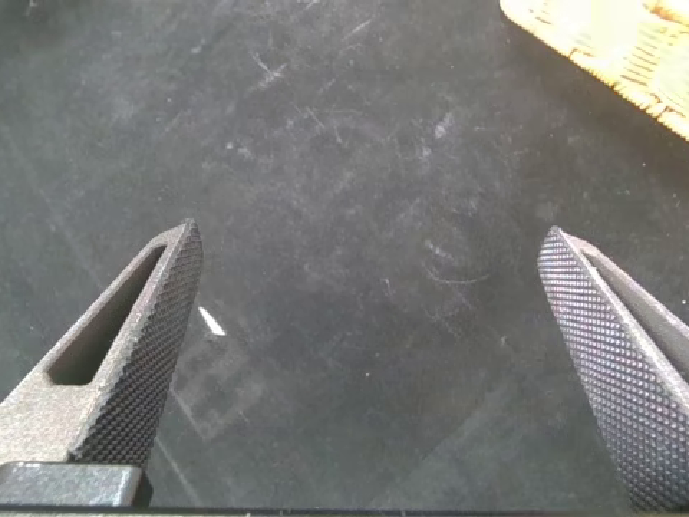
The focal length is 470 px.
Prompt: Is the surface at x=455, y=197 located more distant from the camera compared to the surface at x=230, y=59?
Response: No.

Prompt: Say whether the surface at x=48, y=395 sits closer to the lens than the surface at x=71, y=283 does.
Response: Yes.

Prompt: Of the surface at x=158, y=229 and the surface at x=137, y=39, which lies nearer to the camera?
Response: The surface at x=158, y=229.

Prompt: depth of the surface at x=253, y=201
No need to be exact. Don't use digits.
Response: Twenty-nine centimetres.

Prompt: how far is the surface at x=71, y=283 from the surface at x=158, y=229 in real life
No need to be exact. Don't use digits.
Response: Seven centimetres.

